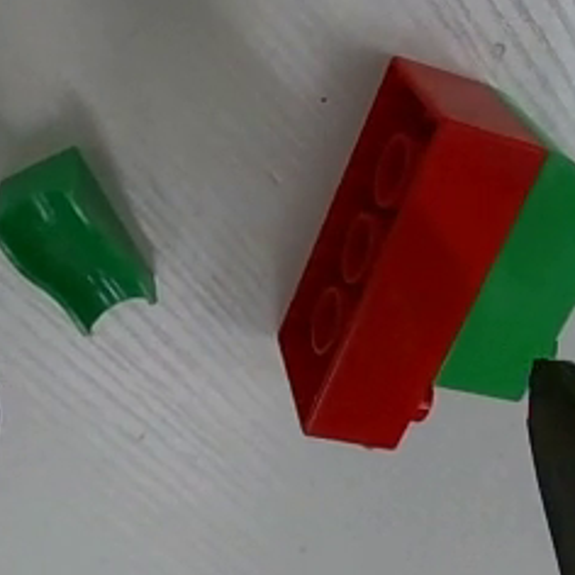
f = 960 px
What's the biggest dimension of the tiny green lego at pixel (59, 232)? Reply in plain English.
I make the tiny green lego at pixel (59, 232) about 2.9 cm.
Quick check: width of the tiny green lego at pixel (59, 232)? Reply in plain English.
1.9 cm
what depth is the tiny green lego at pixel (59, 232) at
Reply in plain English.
I'd say 16.4 cm.
